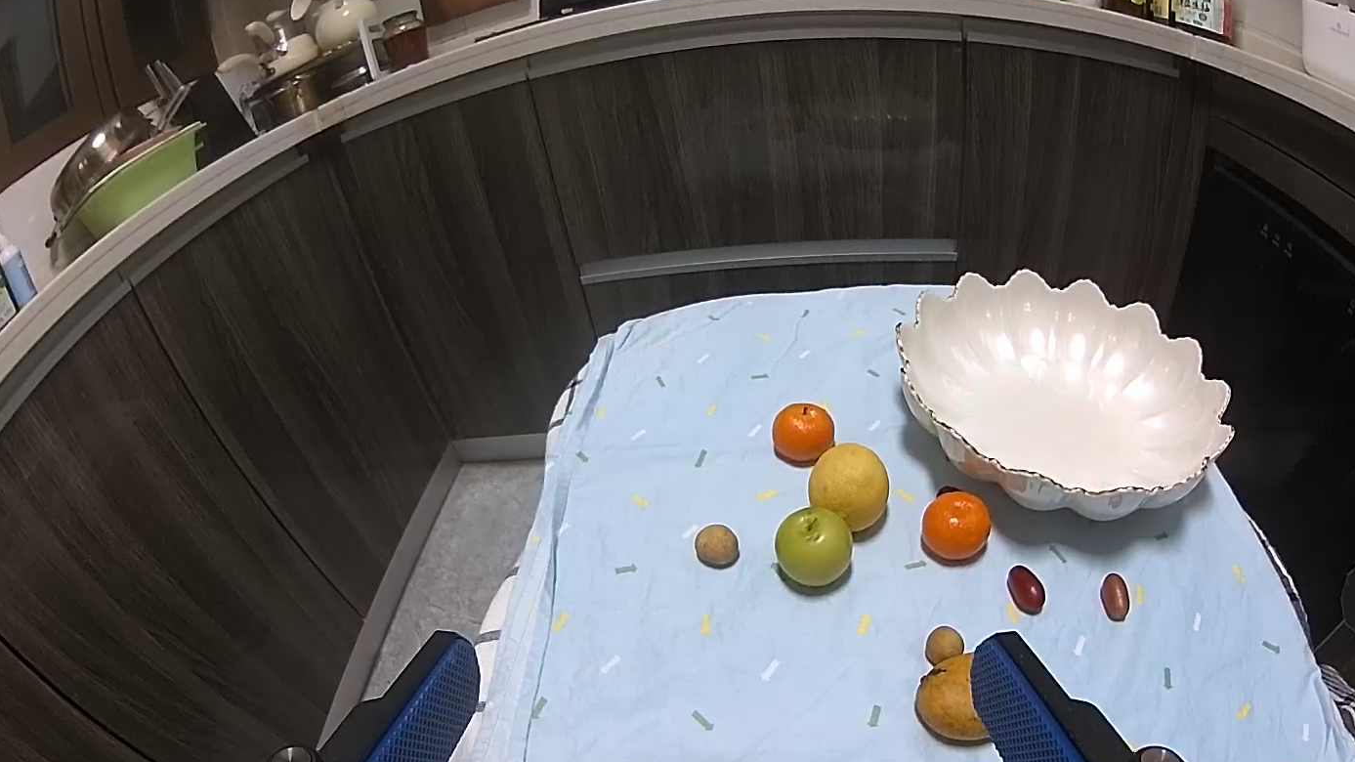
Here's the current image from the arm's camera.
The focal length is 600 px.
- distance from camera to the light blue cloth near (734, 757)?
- It's 30 cm away.
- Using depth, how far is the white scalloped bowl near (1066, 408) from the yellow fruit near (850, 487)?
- The distance is about 24 cm.
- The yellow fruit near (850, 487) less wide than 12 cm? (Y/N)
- Y
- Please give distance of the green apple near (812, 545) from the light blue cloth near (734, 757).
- Around 13 cm.
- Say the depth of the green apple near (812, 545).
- The depth is 36 cm.
